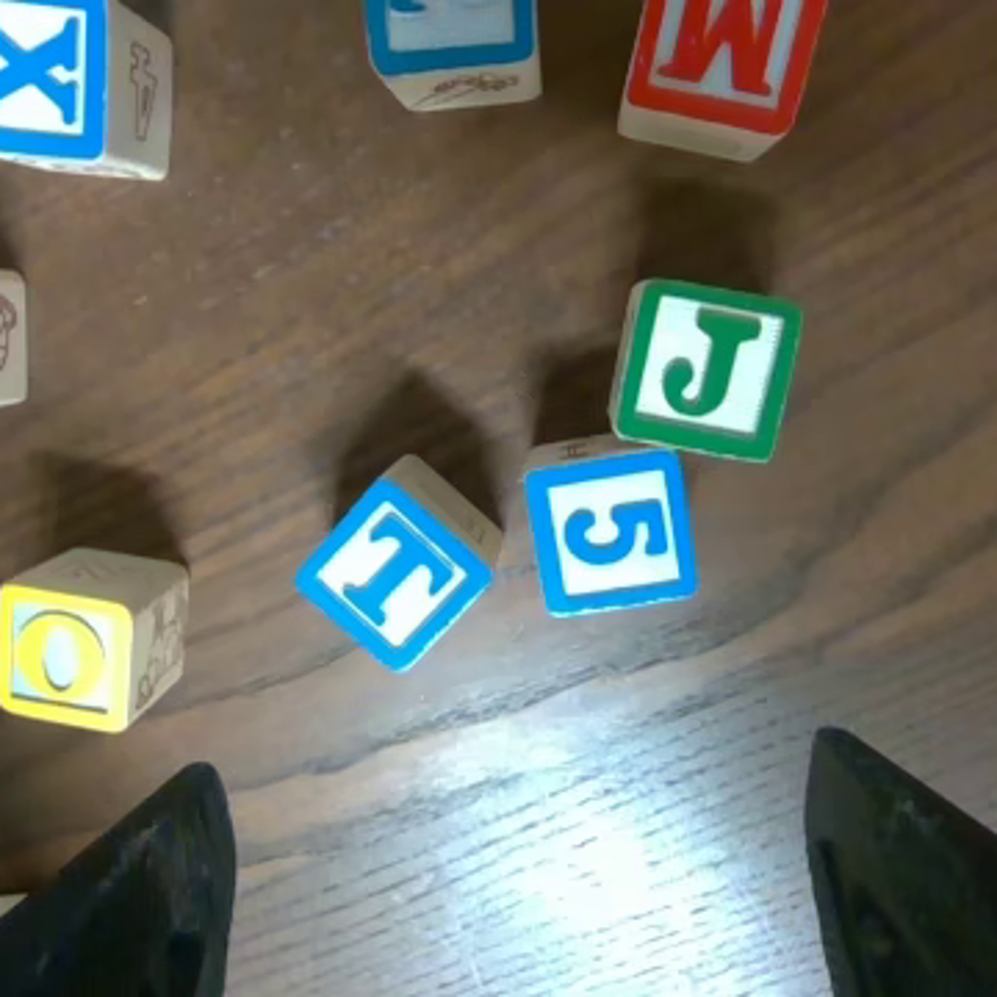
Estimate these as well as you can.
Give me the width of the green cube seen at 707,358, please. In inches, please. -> 1.2 inches
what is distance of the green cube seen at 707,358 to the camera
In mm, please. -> 166 millimetres
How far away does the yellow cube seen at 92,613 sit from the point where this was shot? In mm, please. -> 188 millimetres
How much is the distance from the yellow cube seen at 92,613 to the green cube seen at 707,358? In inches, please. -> 5.3 inches
